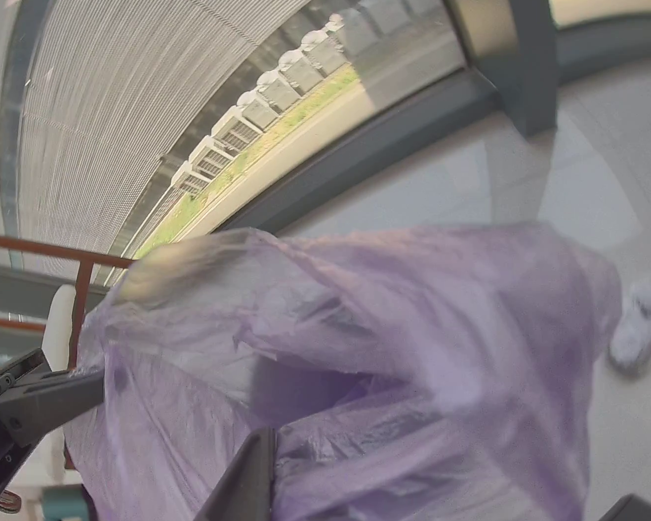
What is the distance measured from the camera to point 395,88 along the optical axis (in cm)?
43.5

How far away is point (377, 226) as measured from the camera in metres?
0.476

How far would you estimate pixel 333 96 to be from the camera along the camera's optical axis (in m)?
0.462

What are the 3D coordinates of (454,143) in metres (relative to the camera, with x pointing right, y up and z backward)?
(0.231, 0.209, -0.429)

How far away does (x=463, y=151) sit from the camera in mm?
418

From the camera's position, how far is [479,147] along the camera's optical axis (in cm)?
40.1

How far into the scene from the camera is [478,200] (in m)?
0.384

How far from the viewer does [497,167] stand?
378mm

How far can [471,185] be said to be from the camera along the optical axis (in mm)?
397

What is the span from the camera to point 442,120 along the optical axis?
406mm
